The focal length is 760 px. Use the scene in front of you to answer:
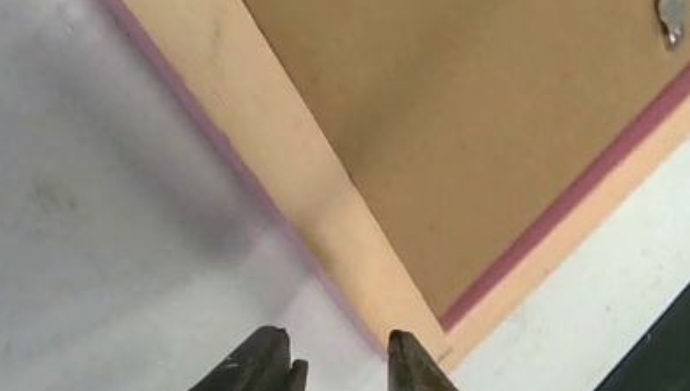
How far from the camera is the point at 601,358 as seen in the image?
300 millimetres

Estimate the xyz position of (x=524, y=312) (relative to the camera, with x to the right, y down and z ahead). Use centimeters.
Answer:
(6.0, 3.9, 24.8)

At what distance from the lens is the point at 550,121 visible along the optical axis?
0.196 metres

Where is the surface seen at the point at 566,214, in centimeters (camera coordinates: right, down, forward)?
(6.3, 0.6, 21.4)

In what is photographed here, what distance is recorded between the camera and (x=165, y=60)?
12.1 centimetres

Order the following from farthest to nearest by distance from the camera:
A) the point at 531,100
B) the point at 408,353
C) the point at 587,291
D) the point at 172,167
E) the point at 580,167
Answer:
the point at 587,291 → the point at 580,167 → the point at 531,100 → the point at 172,167 → the point at 408,353

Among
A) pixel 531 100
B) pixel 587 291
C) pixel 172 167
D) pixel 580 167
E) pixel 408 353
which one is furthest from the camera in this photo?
pixel 587 291

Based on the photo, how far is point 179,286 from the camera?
162 mm

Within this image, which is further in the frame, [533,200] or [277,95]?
[533,200]

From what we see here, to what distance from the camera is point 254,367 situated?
115 mm

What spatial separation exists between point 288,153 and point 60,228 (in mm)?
44

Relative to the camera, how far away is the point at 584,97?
0.653 feet

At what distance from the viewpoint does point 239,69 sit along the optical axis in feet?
0.422

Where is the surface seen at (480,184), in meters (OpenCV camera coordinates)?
(0.034, -0.002, 0.191)

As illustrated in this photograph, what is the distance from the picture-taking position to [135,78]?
0.448ft

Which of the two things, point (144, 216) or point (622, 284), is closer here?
point (144, 216)

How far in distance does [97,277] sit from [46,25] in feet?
0.165

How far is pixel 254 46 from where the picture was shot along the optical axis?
0.130 m

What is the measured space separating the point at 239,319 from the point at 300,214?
42 mm

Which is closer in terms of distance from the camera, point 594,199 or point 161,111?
point 161,111

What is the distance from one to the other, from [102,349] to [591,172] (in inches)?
5.52

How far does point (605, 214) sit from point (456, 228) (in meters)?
0.059

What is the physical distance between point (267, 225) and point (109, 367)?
4.5 cm
